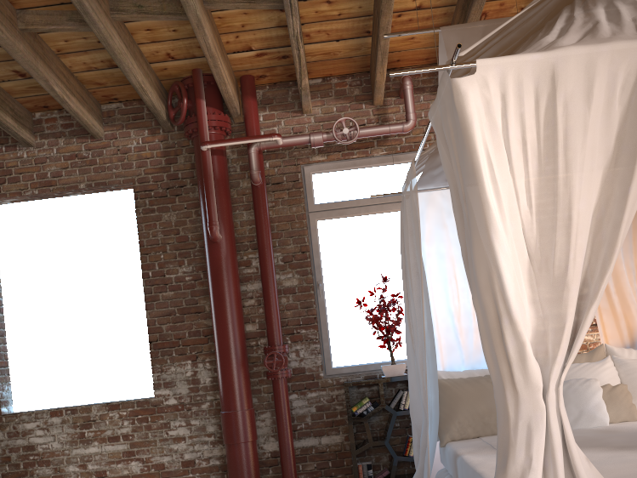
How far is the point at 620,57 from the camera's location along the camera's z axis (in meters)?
2.76

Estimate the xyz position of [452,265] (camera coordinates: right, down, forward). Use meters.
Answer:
(0.88, 0.18, 4.93)

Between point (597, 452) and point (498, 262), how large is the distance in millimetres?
1379

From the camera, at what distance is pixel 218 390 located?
6.12 metres

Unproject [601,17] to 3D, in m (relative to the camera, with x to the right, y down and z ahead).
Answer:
(1.14, -0.88, 3.14)

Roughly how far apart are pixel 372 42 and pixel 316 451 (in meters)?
3.23

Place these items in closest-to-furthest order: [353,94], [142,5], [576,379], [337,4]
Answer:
[576,379], [142,5], [337,4], [353,94]

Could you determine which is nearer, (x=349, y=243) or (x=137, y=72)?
(x=137, y=72)

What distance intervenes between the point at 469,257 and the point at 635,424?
79.3 inches

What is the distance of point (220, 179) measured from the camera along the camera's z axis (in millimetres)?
6070

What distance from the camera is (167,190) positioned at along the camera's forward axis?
6.37 metres

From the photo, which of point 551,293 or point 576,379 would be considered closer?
point 551,293

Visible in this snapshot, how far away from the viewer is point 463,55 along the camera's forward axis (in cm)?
285

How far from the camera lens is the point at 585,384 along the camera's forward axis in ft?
14.3

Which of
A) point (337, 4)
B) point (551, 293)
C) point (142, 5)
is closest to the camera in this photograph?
point (551, 293)

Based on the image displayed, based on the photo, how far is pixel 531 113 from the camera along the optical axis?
9.07ft

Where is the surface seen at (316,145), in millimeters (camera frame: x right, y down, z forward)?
(-17, -724, 5979)

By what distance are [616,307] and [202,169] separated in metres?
3.18

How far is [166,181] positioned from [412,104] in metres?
2.12

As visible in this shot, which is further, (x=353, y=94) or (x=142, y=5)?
(x=353, y=94)

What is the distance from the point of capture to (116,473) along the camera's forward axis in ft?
19.8

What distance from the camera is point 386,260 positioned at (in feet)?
20.7

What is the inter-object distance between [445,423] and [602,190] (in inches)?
84.3
